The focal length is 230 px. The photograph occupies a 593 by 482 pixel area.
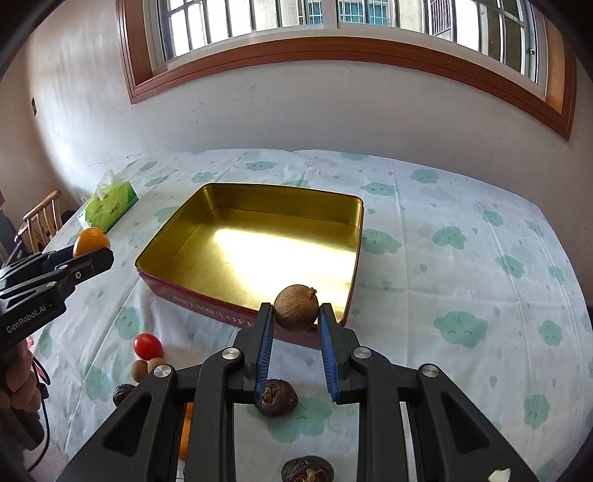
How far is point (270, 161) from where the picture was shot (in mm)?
465

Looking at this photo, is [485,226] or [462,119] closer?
[485,226]

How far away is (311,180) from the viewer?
1.305ft

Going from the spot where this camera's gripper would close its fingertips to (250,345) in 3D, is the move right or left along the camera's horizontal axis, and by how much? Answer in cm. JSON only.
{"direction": "left", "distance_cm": 1.9}

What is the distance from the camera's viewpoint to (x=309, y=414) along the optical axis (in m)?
0.155

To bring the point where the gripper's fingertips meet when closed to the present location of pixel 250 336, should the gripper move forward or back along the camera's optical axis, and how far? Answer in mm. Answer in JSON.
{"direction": "back", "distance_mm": 38}

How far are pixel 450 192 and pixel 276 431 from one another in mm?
467

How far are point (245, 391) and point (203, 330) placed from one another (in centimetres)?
17.4

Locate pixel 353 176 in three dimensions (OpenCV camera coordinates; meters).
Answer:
(0.109, -0.141, 0.404)

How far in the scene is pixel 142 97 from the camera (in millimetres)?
571

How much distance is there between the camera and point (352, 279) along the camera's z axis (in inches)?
7.37

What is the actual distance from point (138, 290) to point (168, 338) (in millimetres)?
96

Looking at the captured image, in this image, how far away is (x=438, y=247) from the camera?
0.886ft

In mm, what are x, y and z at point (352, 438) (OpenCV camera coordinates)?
(46, 153, 136)

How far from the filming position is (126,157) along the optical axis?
83.3 centimetres

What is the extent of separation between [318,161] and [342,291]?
0.308 metres

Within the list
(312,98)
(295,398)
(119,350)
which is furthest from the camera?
(312,98)

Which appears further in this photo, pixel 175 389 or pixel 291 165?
pixel 291 165

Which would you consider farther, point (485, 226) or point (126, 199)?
point (126, 199)

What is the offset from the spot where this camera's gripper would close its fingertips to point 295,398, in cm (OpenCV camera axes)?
(-0.1, 8.0, 2.6)

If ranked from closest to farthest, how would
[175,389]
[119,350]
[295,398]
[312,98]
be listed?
[175,389] → [295,398] → [119,350] → [312,98]

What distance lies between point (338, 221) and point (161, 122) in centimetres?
80.8

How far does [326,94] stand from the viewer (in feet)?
1.575

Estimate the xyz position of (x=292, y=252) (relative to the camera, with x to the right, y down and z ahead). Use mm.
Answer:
(-4, 1, 282)

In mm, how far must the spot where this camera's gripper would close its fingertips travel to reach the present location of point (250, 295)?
124

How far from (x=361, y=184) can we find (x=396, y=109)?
0.915 ft

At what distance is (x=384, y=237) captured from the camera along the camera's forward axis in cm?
28.9
